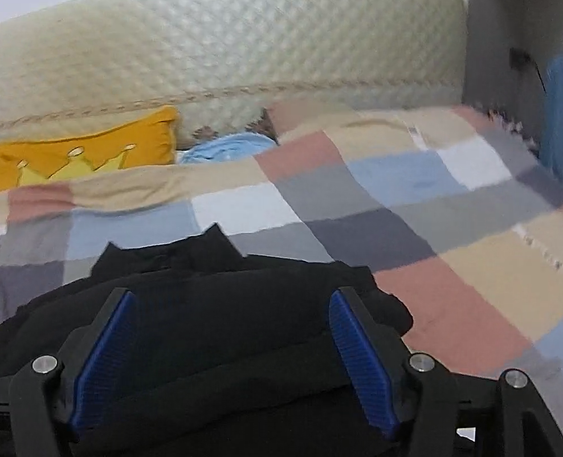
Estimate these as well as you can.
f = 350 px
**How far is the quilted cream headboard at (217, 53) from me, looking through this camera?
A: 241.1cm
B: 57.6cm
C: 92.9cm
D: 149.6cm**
C: 92.9cm

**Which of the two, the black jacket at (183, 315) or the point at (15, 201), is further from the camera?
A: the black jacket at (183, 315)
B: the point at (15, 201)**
B: the point at (15, 201)

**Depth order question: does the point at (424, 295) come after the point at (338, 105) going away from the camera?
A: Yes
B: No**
B: No

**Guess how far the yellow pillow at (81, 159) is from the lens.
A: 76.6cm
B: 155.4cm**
A: 76.6cm

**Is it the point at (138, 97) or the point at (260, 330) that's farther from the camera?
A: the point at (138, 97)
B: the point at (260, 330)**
A: the point at (138, 97)

